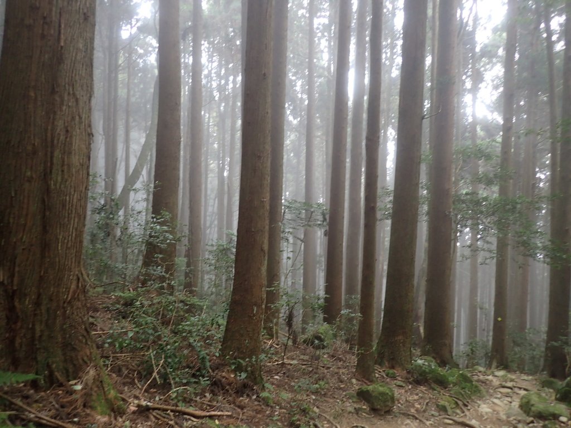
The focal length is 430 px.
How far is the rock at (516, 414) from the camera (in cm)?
734.4
